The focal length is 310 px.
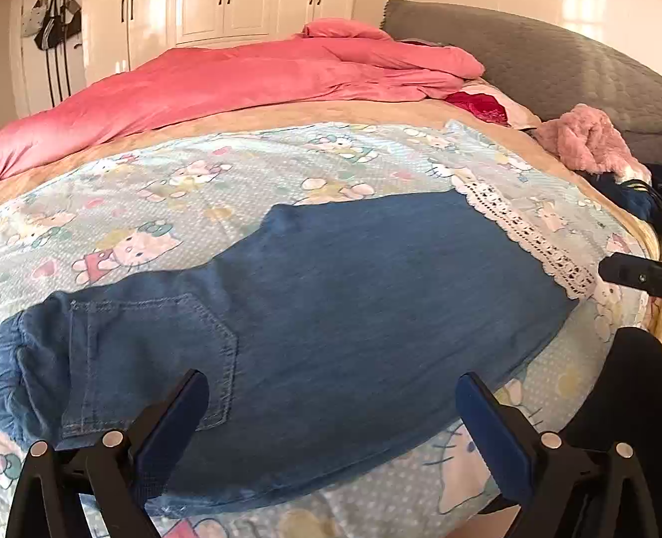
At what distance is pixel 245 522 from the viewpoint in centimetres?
11.2

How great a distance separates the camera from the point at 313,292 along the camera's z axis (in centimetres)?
22.5

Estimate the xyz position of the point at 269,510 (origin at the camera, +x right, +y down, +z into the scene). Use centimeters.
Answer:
(-3.2, 12.3, 11.9)

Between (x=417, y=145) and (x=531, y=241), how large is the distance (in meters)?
0.305

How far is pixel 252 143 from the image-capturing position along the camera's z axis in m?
0.441

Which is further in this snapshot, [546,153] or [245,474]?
[546,153]

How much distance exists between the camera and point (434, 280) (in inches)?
9.61

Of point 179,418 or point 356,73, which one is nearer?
point 179,418

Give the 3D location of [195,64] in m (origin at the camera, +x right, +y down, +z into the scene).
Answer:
(-0.362, -0.560, 0.632)

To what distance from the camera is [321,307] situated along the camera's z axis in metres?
0.215

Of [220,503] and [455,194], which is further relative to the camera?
[455,194]

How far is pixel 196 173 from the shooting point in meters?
0.379

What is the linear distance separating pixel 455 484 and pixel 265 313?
0.170 meters

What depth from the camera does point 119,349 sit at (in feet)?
0.514

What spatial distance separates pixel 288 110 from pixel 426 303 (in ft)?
1.986

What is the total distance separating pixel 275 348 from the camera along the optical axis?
18.5 cm

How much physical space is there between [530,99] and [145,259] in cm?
152.4

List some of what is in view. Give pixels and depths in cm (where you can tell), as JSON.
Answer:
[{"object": "light blue Hello Kitty sheet", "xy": [246, 171], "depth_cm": 38.5}, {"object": "white lace hem", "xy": [530, 236]}, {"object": "pink duvet", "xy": [236, 87], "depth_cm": 63.0}, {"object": "elastic waistband", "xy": [11, 366]}, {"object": "pink fluffy garment", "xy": [584, 141]}, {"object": "grey headboard", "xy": [560, 67]}]
